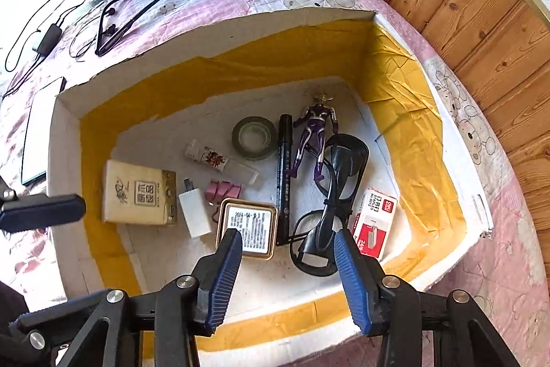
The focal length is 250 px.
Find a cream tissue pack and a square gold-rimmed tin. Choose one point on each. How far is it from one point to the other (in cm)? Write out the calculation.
Cream tissue pack: at (140, 198), depth ≈ 17.9 cm
Square gold-rimmed tin: at (248, 226), depth ≈ 16.8 cm
Gap across the image ≈ 9.5 cm
Depth gap = 17.9 − 16.8 = 1.1 cm
Straight-line distance = √(gap across the image² + depth gap²) = √(9.5² + 1.1²) = 9.6 cm
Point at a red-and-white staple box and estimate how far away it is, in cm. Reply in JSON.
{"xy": [373, 220], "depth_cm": 22.9}
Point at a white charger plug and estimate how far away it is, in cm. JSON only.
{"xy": [194, 214], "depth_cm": 20.9}
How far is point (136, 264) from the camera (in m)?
0.205
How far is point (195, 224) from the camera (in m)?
0.207
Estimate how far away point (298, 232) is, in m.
0.234
